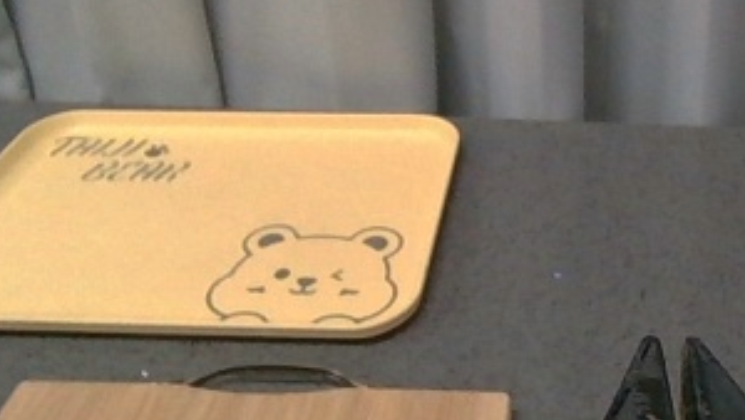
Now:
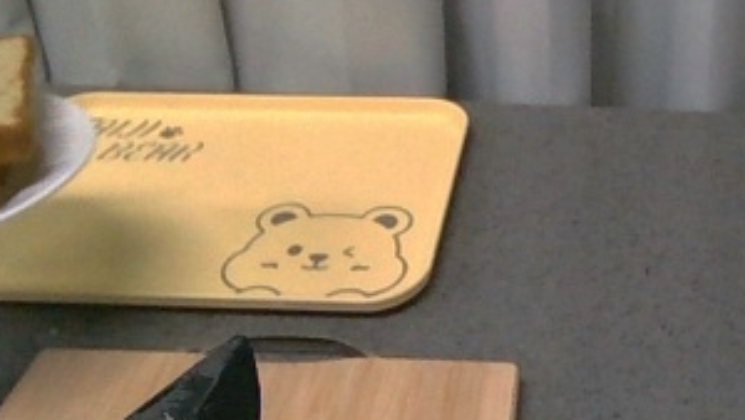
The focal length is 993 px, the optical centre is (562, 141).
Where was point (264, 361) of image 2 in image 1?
[249, 393]
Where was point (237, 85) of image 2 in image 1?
[224, 101]
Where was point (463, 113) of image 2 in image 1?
[453, 129]
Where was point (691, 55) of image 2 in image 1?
[686, 69]
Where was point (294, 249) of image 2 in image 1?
[281, 273]
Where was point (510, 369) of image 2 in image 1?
[502, 398]
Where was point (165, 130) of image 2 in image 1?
[150, 148]
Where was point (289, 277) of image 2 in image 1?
[276, 302]
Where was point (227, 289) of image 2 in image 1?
[212, 315]
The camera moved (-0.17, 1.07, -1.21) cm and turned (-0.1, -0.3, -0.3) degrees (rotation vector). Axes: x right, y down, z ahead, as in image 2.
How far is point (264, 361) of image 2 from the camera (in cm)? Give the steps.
Match in image 1: (249, 393)
Lens distortion: small
Without the rotation = (249, 393) rotated by (0.1, 0.3, 0.3) degrees = (254, 389)
Shift in y = 389 − 361 = 28 px
Pixels from centre = 389 − 141 = 248 px
Depth = (focal length × move down − pixels from centre × move ahead) / shift = (993 × 1.07 − 248 × (-1.21)) / 28 = (1062.51 − (-300.08)) / 28 = 1362.59 / 28 = 48.7 cm
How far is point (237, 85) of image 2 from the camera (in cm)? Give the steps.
Match in image 1: (224, 101)
Lens distortion: small
Without the rotation = (224, 101) rotated by (0.1, 0.3, 0.3) degrees = (230, 98)
Shift in y = 98 − 85 = 13 px
Pixels from centre = 98 − 141 = -43 px
Depth = (focal length × move down − pixels from centre × move ahead) / shift = (993 × 1.07 − (-43) × (-1.21)) / 13 = (1062.51 − 52.03) / 13 = 1010.48 / 13 = 77.7 cm
